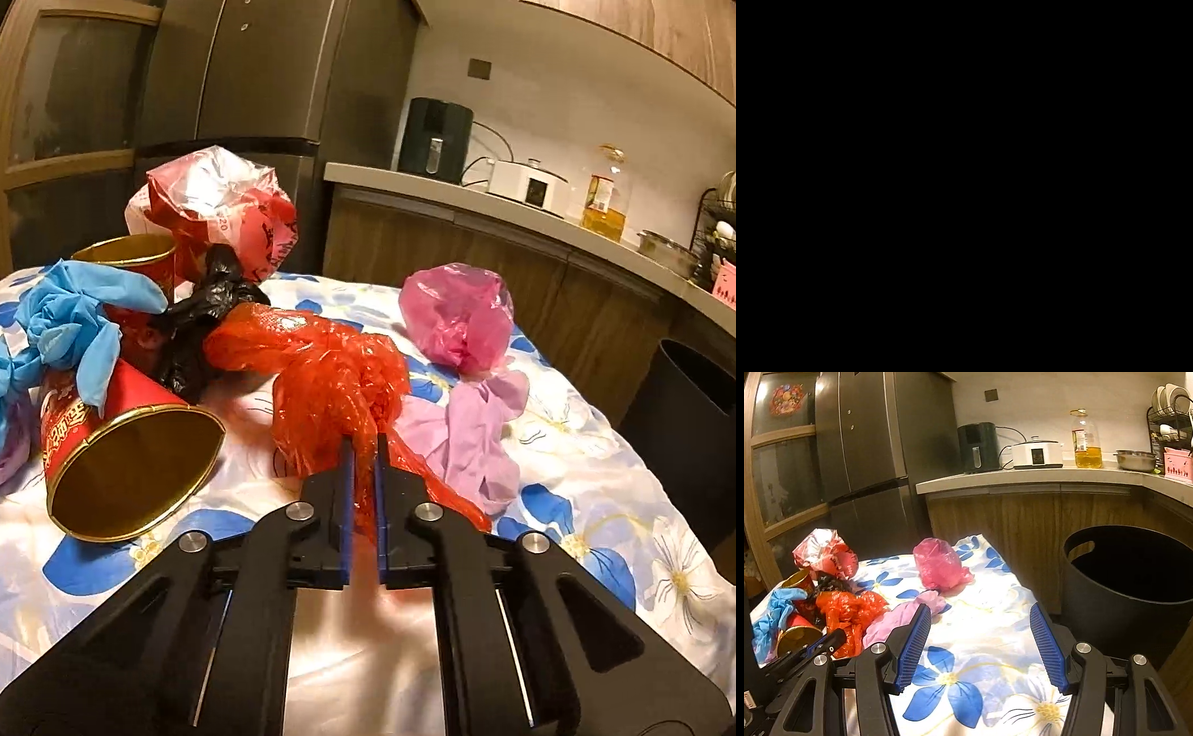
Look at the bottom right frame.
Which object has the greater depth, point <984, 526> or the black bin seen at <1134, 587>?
Point <984, 526> is further.
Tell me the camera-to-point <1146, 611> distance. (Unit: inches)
That's 4.8 inches.
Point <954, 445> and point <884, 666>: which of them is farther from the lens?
That would be point <954, 445>.
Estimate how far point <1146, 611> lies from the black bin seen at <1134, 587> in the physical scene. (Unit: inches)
Just about 8.6 inches.
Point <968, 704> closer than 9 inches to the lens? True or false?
true
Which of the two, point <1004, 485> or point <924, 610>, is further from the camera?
Point <1004, 485> is further away.
